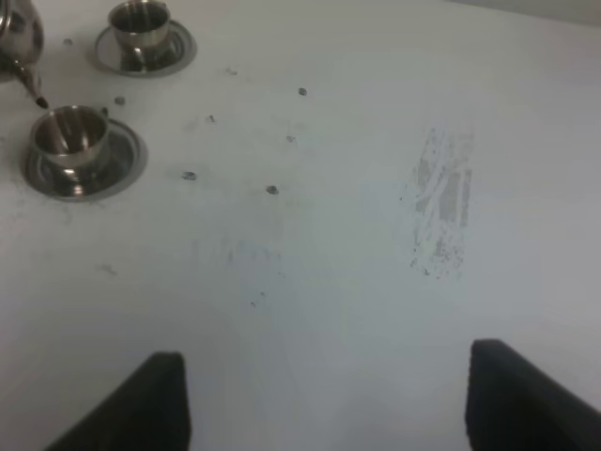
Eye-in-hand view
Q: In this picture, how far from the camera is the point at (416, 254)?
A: I'd say 0.381 m.
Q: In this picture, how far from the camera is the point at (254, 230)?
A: I'd say 0.391 m.
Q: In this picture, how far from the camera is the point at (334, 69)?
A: I'd say 0.505 m.
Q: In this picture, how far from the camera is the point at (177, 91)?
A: I'd say 0.481 m.
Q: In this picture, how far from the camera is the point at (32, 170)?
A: I'd say 0.414 m.
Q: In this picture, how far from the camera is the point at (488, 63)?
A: I'd say 0.518 m.
